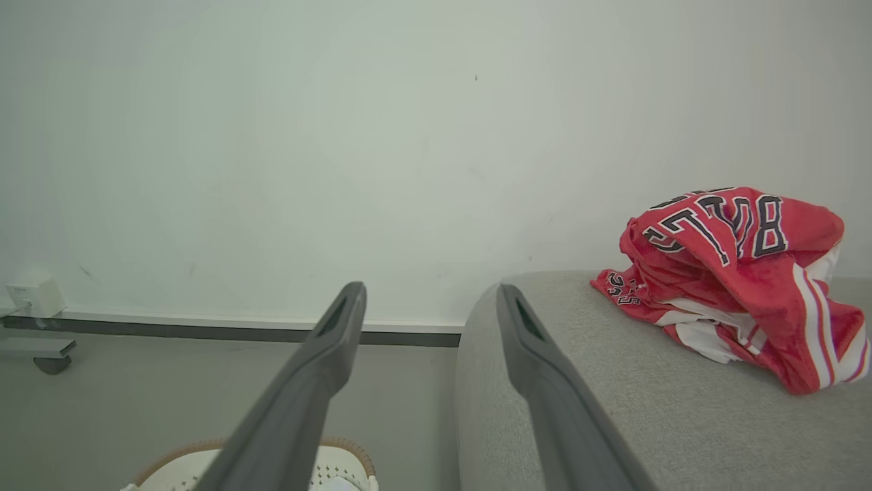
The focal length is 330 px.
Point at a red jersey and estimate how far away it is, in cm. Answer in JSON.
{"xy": [740, 273], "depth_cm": 27.1}
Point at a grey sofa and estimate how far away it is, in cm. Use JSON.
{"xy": [672, 419], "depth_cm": 24.8}
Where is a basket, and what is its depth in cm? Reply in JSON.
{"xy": [340, 470], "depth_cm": 46.6}
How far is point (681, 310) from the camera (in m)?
0.312
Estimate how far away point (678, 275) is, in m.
0.312
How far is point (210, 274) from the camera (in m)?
0.760
